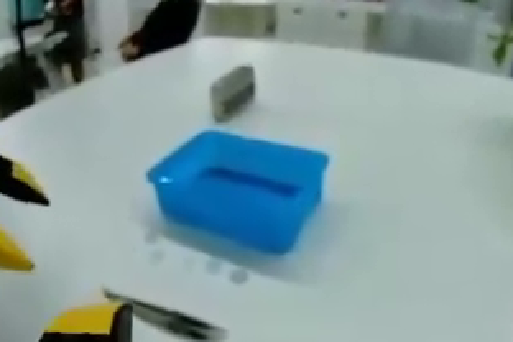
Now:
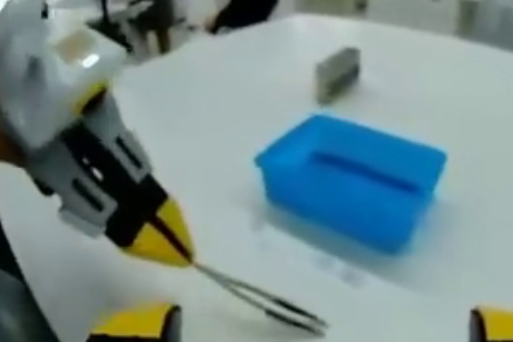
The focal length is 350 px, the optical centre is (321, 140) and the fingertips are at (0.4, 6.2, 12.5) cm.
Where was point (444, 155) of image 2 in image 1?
[327, 157]
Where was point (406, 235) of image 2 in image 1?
[294, 235]
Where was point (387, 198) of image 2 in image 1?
[274, 202]
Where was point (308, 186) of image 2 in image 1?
[199, 198]
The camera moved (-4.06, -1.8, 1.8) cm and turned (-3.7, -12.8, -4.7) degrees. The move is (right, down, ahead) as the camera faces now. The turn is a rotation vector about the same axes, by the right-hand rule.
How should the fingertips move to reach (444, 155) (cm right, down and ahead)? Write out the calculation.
Same point in image 1: (327, 157)
Lens distortion: too large to triangulate
Depth ≈ 35.4 cm
Right of the camera ≈ 13.0 cm
Down from the camera ≈ 1.6 cm
Offset = (right, down, depth) − fingertips = (13.0, 1.6, 35.4) − (0.4, 6.2, 12.5) = (12.6, -4.6, 22.9) cm
Would closing now pinch that exact spot? no
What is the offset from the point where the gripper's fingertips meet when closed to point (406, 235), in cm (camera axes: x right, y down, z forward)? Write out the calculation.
Same point in image 1: (294, 235)
Lens distortion: too large to triangulate
Depth ≈ 29.1 cm
Right of the camera ≈ 7.4 cm
Down from the camera ≈ 8.3 cm
Offset = (right, down, depth) − fingertips = (7.4, 8.3, 29.1) − (0.4, 6.2, 12.5) = (7.0, 2.1, 16.6) cm
Would closing now pinch that exact spot? no
